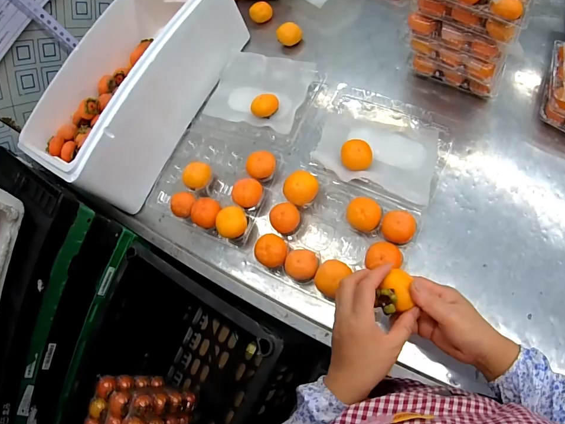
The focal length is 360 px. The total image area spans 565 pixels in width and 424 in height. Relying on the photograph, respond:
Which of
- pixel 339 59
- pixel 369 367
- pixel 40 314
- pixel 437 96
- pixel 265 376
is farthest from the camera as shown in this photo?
pixel 339 59

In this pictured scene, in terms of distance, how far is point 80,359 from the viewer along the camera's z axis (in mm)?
585

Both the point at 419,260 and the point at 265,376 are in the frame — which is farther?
the point at 419,260

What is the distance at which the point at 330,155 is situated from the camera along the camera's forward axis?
0.584 m

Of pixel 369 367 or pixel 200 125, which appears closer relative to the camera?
pixel 369 367

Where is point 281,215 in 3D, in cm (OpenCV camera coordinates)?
(-0.1, 0.5, 54.5)

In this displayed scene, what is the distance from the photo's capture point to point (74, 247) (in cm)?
52.7

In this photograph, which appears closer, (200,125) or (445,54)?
(445,54)

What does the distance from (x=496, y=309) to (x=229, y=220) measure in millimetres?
436

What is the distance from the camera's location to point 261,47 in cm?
75.5

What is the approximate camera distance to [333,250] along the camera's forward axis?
0.545m

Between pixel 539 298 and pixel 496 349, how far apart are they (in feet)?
0.691

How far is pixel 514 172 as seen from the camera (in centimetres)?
51.6

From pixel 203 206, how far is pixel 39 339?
38.2 cm

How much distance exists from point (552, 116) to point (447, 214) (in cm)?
28.2

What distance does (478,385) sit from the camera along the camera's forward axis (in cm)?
42.1

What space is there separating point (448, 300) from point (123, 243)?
21.45 inches

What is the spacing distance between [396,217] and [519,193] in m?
0.228

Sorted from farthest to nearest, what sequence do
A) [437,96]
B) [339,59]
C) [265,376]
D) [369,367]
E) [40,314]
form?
[339,59] > [437,96] > [40,314] > [265,376] > [369,367]

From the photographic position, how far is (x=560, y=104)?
454 mm

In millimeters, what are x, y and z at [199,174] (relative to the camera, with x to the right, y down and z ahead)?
(-144, -66, 618)

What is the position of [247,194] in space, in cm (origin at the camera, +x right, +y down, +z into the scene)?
(-5.7, -2.8, 58.2)

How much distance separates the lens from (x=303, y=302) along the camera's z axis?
53.6 cm
